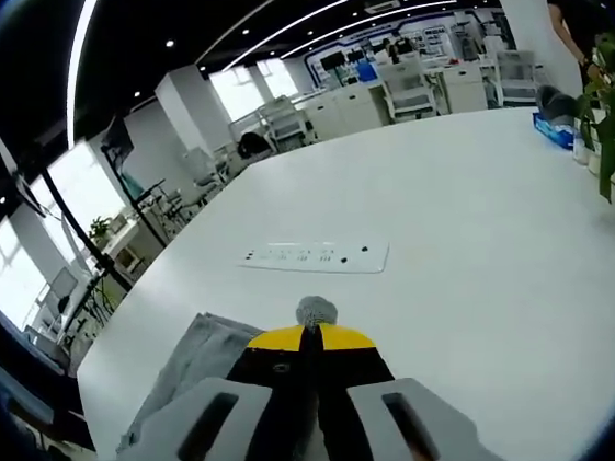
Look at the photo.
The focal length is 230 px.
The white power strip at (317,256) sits 35.9 cm from the camera.
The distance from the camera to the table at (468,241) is 24.7 cm.
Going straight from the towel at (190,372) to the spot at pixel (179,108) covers 471.5 cm.
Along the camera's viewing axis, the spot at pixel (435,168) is 40.1 cm out.
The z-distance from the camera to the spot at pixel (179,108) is 351.1 cm.
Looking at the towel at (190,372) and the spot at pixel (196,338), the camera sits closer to the towel at (190,372).
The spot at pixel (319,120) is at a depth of 249.2 cm.
